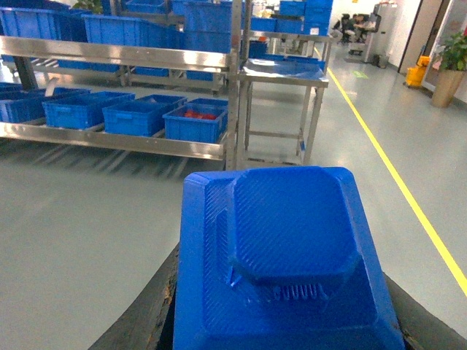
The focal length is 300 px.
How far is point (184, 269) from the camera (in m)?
0.066
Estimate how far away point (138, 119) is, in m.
1.940
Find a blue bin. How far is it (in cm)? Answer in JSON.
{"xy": [281, 273], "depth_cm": 5.9}
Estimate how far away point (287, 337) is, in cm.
6.1
